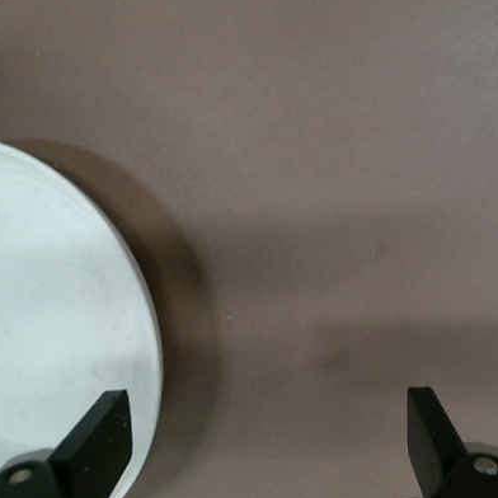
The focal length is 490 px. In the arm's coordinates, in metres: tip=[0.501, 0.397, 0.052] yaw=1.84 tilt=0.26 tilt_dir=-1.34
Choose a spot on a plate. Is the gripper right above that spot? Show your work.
Plate: pixel (23, 313)
Spot straight below the gripper: (306, 345)
Gap right in the image ≈ -0.143 m
Gap up in the image ≈ 0.006 m
Image right, in the arm's axes = (cos(yaw), sin(yaw)) = (cos(1.84), sin(1.84)) = (-0.266, 0.964)
Image up, in the arm's axes = (-sin(yaw), cos(yaw)) = (-0.964, -0.266)
Move = gap right × image right + gap up × image up = -0.143 × (-0.266, 0.964) + 0.006 × (-0.964, -0.266) = (0.032, -0.139) m
Goal = tip + move = (0.501, 0.397) + (0.032, -0.139) = (0.533, 0.258) m
Length of the move = √(0.032² + (-0.139)²) = 0.143 m
Lined up (within 0.02 m)? 0.143 ≥ 0.02, so no
